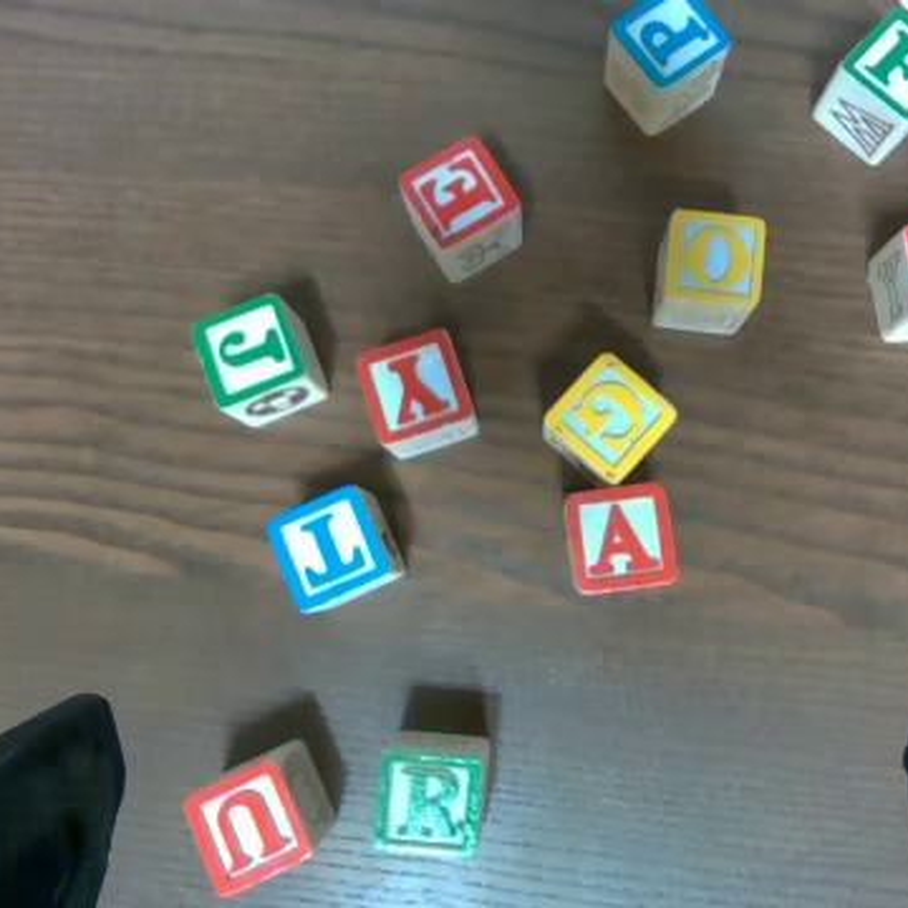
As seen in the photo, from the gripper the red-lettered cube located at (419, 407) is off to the left.
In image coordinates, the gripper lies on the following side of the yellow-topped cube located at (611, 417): left.
